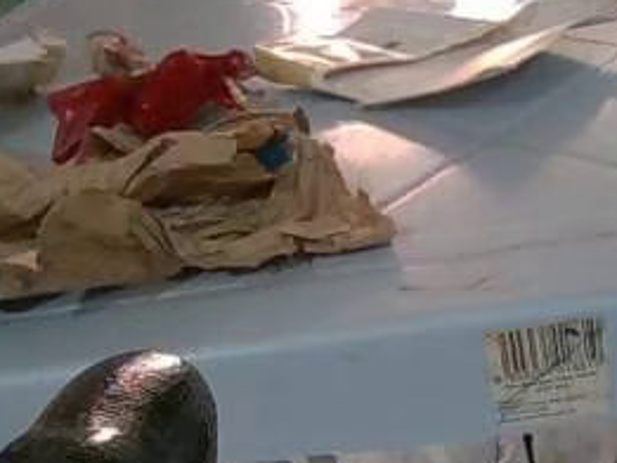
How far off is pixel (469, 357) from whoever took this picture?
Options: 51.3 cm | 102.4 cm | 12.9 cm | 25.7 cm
25.7 cm
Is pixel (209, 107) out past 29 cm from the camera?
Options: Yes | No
Yes
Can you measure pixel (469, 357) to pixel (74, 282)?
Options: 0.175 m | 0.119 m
0.119 m
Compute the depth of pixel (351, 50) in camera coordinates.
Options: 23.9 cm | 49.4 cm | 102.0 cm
49.4 cm
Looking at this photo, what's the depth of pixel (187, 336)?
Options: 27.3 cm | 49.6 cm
27.3 cm
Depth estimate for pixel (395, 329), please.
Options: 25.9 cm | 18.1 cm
25.9 cm
